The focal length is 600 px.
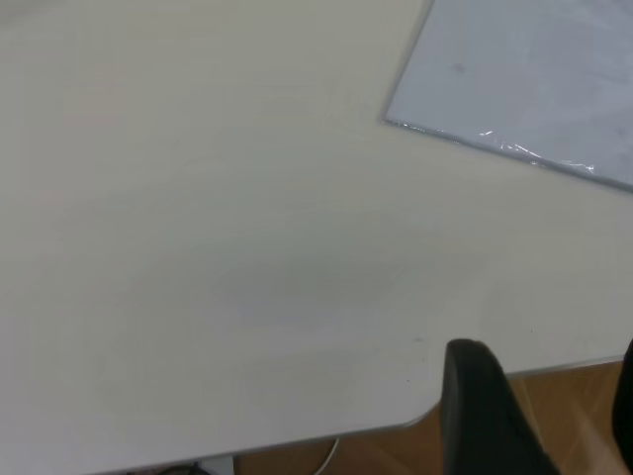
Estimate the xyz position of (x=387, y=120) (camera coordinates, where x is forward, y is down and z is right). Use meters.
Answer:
(0.567, -0.117, 0.060)

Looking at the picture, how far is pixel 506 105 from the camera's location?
56.9 cm

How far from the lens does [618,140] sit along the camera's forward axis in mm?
550

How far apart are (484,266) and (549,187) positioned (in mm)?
98

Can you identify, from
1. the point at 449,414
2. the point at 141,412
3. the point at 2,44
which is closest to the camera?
the point at 449,414

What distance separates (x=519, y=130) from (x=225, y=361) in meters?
0.33

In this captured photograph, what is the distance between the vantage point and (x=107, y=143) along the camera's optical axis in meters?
0.56

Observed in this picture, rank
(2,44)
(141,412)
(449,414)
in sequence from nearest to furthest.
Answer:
(449,414), (141,412), (2,44)

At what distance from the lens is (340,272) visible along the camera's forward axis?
1.665 ft

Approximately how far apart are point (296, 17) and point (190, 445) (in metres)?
0.42

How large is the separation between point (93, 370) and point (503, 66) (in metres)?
0.46

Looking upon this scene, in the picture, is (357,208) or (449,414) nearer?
(449,414)

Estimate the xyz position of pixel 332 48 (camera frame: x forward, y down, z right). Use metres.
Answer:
(0.605, -0.195, 0.010)

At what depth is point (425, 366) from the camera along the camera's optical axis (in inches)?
18.68

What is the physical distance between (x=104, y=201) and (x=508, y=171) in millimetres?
359

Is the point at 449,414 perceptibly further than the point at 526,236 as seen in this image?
No

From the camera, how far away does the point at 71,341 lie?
18.96 inches

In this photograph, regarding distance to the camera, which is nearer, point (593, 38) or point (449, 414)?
point (449, 414)

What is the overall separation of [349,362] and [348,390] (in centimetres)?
2.1

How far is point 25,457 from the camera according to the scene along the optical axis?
0.45 metres

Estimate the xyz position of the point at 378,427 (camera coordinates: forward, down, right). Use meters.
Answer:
(0.455, 0.137, 0.041)

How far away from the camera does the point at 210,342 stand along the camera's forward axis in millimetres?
483

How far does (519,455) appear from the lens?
8.3 centimetres
